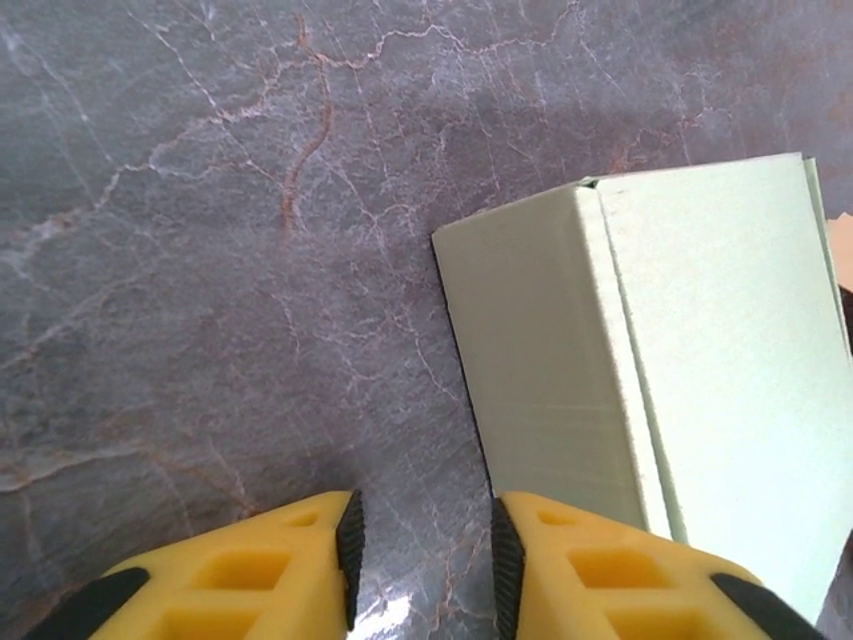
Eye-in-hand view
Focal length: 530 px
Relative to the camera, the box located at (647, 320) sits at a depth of 9.6 cm.
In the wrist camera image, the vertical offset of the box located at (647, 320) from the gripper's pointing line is 3.0 cm up.
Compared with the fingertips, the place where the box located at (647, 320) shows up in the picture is higher.
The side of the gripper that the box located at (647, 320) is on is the right.
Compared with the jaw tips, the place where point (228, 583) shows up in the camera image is lower.
